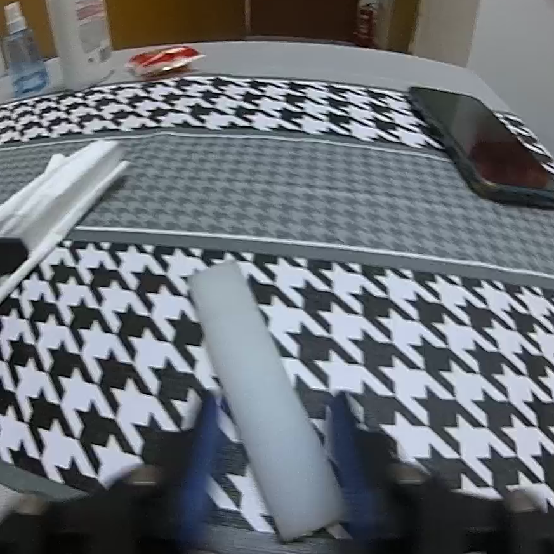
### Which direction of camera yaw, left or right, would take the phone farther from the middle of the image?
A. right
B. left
B.

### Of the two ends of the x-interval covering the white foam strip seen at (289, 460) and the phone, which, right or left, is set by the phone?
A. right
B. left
A.

